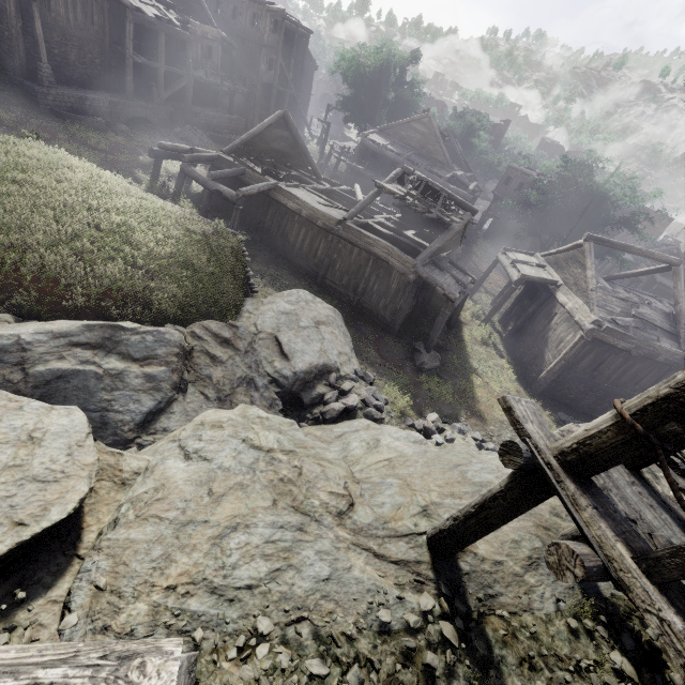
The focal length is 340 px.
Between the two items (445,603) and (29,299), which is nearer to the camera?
(445,603)

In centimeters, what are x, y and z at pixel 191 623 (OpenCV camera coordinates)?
(-163, 303, 370)

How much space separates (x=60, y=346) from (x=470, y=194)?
33595 millimetres

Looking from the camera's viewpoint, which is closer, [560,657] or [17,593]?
[17,593]

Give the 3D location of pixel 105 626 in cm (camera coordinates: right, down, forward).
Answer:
(-243, 292, 352)

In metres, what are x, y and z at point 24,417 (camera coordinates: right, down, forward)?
(-4.42, 1.05, 4.75)

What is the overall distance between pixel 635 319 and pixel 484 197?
62745mm

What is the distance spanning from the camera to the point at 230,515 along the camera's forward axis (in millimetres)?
4637

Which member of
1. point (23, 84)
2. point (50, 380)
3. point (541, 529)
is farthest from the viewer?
point (23, 84)

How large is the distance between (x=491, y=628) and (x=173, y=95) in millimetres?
37477

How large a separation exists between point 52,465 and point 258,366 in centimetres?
579

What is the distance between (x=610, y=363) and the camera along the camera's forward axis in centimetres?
1750

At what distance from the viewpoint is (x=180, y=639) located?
1150 millimetres

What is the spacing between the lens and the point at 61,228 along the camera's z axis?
350 inches

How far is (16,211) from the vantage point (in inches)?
343

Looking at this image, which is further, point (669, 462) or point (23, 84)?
point (23, 84)

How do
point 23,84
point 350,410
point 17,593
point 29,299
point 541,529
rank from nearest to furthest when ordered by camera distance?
1. point 17,593
2. point 541,529
3. point 29,299
4. point 350,410
5. point 23,84

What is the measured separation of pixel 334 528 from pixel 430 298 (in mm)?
17819

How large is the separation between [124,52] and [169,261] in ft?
74.7

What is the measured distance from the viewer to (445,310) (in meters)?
16.2

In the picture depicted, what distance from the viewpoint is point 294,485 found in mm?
5195

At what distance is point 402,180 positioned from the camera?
2048 cm

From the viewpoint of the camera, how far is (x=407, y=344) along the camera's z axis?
57.7 feet
